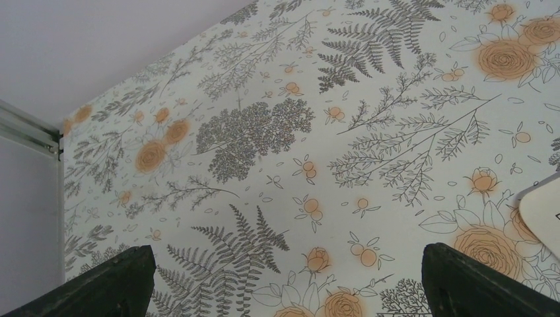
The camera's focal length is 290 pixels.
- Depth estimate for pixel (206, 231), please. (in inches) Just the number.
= 10.4
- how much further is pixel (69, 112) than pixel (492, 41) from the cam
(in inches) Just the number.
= 6.4
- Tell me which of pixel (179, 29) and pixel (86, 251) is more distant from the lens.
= pixel (179, 29)
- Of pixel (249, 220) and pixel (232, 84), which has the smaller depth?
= pixel (249, 220)
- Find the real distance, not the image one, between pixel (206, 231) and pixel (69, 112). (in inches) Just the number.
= 12.6
